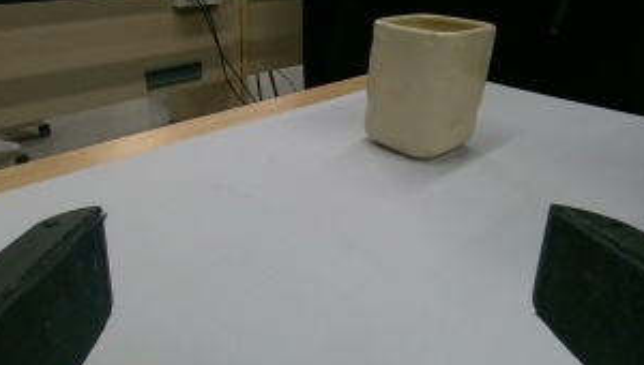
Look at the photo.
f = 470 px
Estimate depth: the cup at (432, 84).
38.1 cm
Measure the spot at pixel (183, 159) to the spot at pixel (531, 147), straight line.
32.1 cm
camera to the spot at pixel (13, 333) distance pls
5.9 cm
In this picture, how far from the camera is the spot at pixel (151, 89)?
149.1 cm
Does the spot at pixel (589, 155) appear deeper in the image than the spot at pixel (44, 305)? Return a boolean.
true
